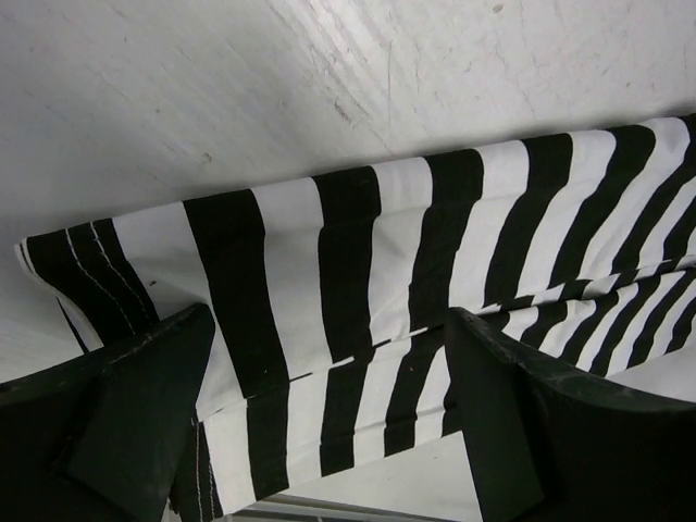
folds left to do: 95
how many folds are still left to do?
there are 95 folds left to do.
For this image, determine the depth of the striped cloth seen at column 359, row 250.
around 15.1 centimetres
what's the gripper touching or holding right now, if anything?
it looks like the gripper's fingers are over or against the striped cloth, but it's not clear that it's gripping it.
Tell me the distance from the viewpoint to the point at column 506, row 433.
around 9.0 centimetres
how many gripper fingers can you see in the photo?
there are two gripper fingers in view.
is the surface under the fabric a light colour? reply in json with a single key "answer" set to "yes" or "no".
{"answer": "yes"}
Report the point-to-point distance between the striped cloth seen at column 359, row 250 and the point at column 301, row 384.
around 6.9 centimetres
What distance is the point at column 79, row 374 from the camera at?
around 8.4 centimetres
